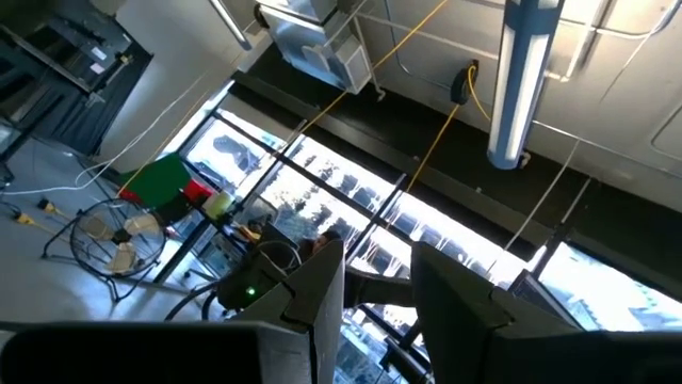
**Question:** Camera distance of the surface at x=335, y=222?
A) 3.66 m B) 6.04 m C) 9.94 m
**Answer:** A

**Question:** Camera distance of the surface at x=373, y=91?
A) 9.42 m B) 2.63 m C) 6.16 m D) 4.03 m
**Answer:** D

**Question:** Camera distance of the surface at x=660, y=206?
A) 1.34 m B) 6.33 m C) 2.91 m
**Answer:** C

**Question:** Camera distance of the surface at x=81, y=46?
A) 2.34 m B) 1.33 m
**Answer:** A

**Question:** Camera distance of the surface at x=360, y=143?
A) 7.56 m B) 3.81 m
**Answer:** B

